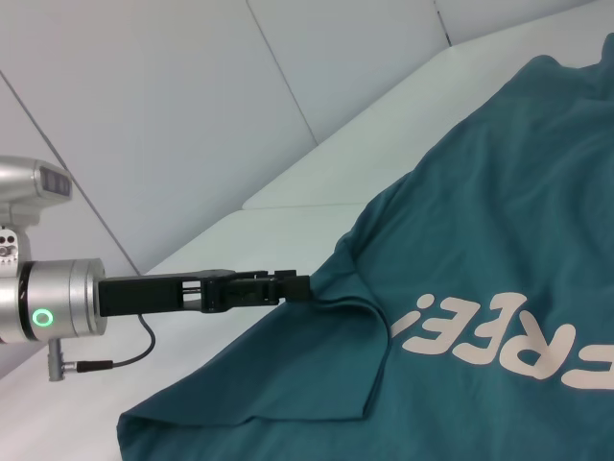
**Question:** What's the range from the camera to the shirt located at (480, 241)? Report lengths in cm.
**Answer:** The shirt located at (480, 241) sits about 44.6 cm away.

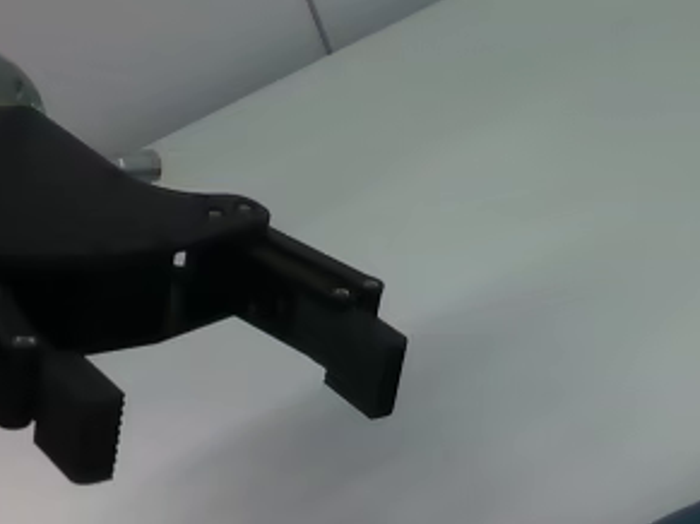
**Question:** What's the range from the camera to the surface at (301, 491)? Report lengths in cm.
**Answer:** The surface at (301, 491) sits about 51.1 cm away.

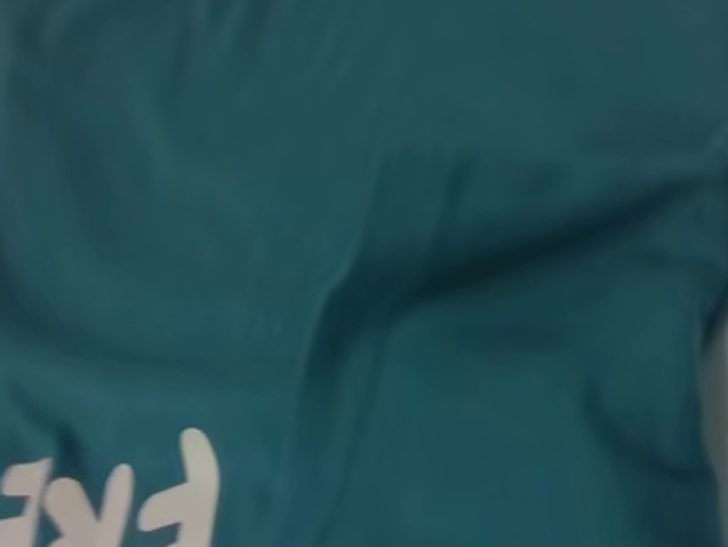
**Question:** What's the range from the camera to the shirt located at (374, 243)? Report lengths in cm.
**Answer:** The shirt located at (374, 243) sits about 28.9 cm away.

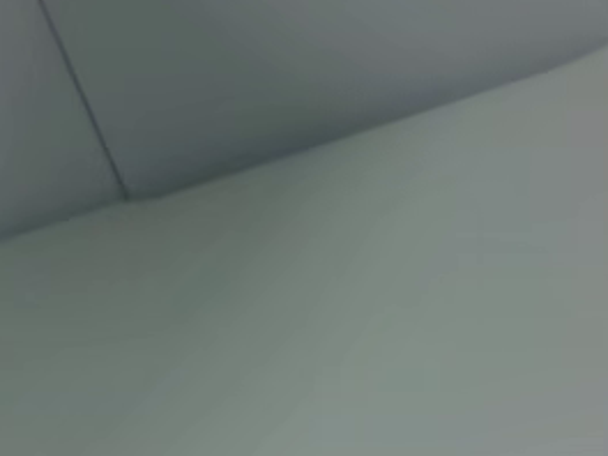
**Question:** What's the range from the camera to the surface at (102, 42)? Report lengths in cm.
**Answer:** The surface at (102, 42) sits about 102.6 cm away.

